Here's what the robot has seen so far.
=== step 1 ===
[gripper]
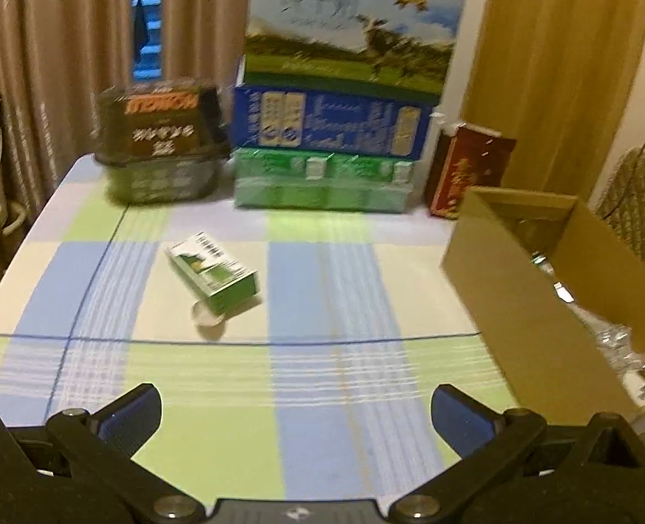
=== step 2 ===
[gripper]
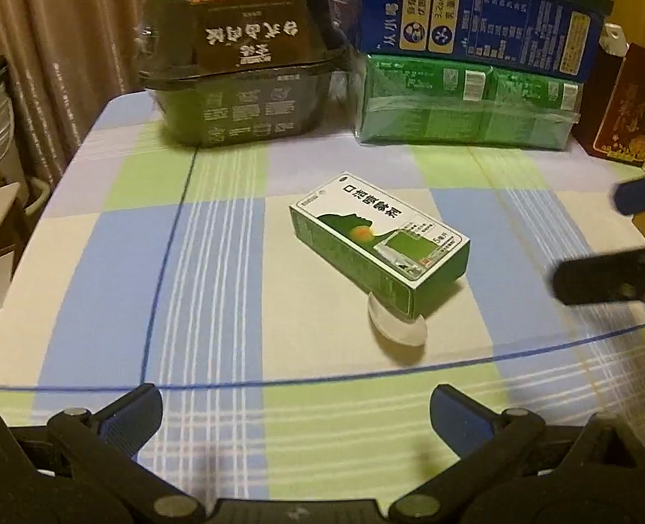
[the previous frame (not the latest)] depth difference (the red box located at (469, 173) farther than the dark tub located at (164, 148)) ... 8.0 centimeters.
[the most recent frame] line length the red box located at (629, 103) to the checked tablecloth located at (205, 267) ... 51.0 centimeters.
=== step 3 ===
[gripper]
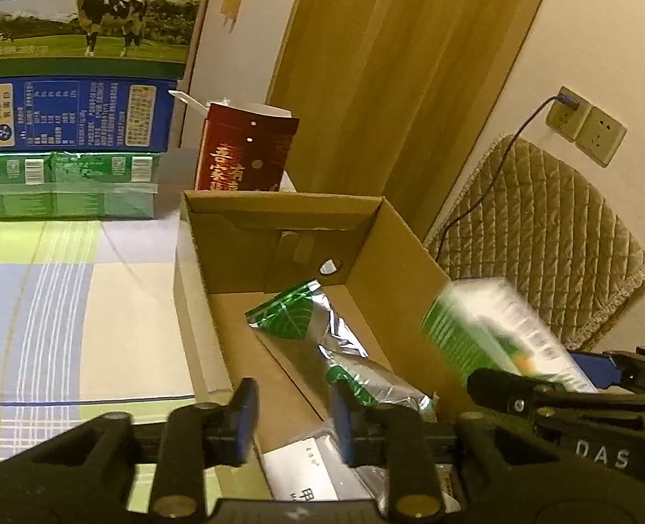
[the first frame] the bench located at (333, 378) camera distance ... 39.5 centimeters.
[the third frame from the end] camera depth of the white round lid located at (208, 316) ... 42.5 centimeters.
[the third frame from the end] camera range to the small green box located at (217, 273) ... 42.8 centimeters.
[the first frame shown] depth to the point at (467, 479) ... 6.6 centimeters.
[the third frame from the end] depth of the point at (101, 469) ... 6.4 centimeters.
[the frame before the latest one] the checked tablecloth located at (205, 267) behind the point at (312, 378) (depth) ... 5.6 centimeters.
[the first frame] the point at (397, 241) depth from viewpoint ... 59.7 centimeters.
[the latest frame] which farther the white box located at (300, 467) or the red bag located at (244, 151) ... The red bag.
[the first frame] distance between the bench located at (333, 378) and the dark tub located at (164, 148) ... 37.4 centimeters.
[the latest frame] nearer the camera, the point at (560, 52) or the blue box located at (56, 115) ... The blue box located at (56, 115).
